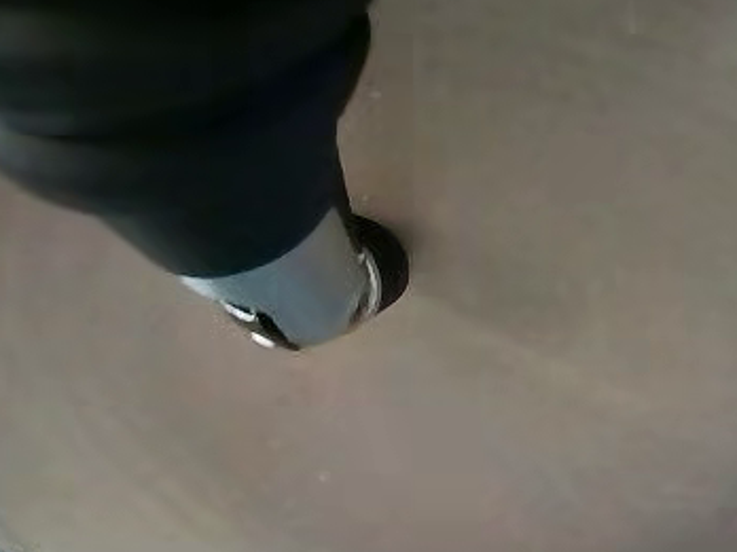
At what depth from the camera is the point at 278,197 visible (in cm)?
8.8

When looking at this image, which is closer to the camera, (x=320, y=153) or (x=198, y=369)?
(x=320, y=153)

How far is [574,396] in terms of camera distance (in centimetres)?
20.0

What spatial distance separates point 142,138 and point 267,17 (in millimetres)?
19

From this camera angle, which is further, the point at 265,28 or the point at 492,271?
the point at 492,271

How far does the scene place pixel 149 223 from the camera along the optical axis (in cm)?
8.4

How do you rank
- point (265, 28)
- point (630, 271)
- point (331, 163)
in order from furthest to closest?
point (630, 271)
point (331, 163)
point (265, 28)

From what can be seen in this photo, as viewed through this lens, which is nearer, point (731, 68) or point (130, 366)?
point (731, 68)

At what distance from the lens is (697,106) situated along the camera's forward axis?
4.22 inches

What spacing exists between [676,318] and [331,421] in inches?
4.50

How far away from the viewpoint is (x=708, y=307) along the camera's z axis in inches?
6.16

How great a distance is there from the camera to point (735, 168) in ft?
0.38

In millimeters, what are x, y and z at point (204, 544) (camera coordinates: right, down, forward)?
(-54, 89, 232)

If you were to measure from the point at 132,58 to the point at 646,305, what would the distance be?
150 mm

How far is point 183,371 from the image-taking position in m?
0.20

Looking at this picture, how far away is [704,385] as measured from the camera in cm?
17.3

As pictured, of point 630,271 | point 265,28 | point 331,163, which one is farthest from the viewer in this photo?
point 630,271

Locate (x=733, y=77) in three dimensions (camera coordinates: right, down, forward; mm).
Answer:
(56, -31, 97)

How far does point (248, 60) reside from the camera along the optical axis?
0.215ft

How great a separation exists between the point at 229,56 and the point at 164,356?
14.9cm

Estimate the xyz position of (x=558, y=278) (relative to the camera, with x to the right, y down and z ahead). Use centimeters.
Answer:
(5.3, 0.1, 18.3)

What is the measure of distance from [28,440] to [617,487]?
17.0 cm

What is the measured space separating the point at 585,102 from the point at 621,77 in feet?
0.05
